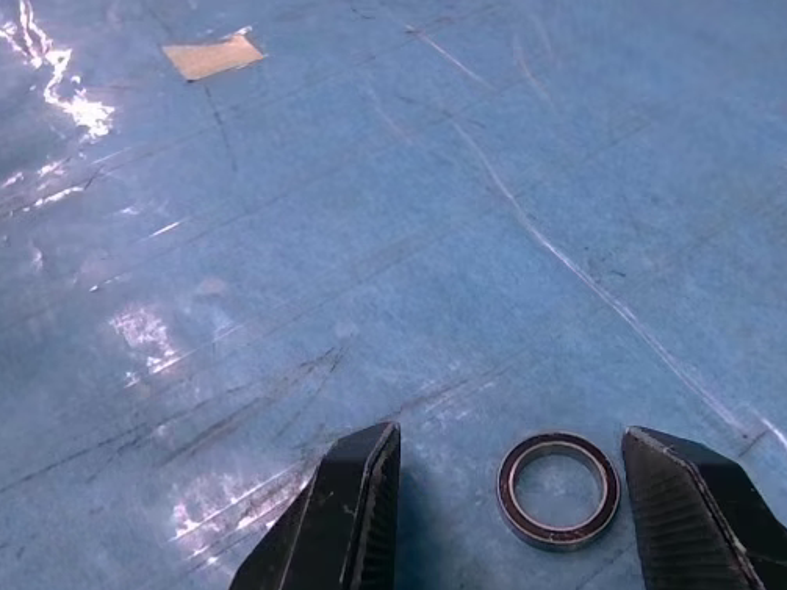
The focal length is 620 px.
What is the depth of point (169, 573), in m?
0.102
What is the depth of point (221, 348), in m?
0.128
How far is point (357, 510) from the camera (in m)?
0.076
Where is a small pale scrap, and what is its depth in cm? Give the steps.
Pixel: (197, 61)
Edges: (173, 64), (257, 49)
Apparent size = √((257 − 173)² + (64 − 49)²) = 85 px
Actual size ≈ 2.6 cm
Distance from the camera = focal length × actual size / apparent size = 620 × 2.6 / 85 = 19.0 cm
